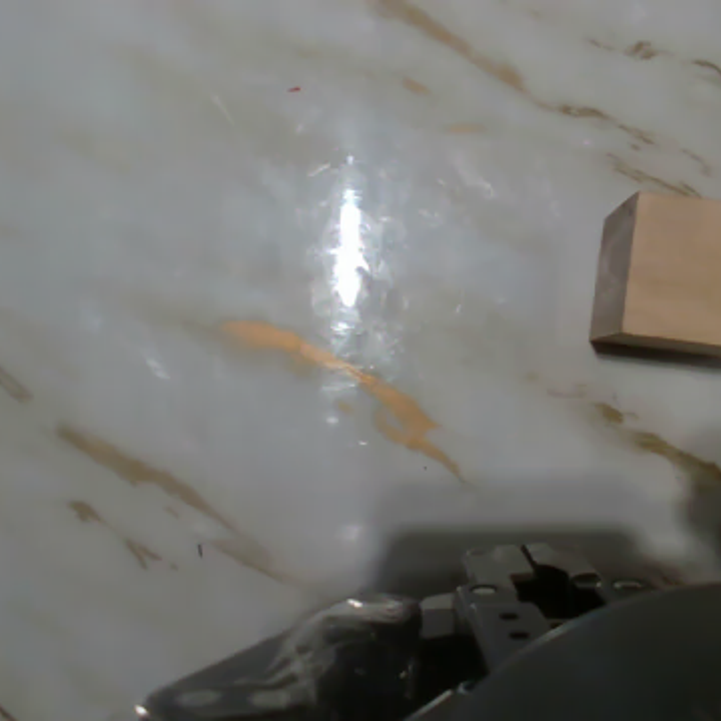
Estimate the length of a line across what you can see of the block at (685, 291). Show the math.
Actual size ≈ 5.2 cm
Edges: (679, 350), (697, 198)
Apparent size = √((697 - 679)² + (350 - 198)²) = 153 px
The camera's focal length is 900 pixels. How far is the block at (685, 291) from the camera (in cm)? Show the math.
Depth = focal length · actual size / apparent size = 900 · 5.2 / 153 = 30.6 cm
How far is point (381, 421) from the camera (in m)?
0.361
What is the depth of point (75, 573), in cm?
35.7
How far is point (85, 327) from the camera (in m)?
0.359
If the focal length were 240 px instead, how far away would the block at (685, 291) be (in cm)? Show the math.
Depth = focal length · actual size / apparent size = 240 · 5.2 / 153 = 8.2 cm
